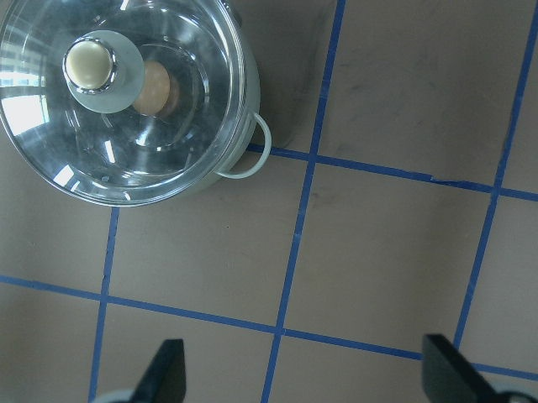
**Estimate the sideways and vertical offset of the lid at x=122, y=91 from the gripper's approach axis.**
You'd move 5.4 in to the left and 5.3 in up.

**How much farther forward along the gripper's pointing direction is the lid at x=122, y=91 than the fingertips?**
Around 7.0 in to go.

